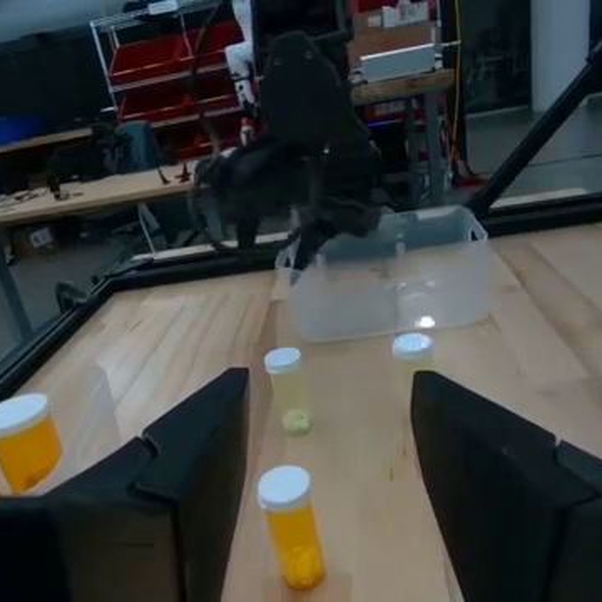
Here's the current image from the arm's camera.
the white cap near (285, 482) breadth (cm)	2.5
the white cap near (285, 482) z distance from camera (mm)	268
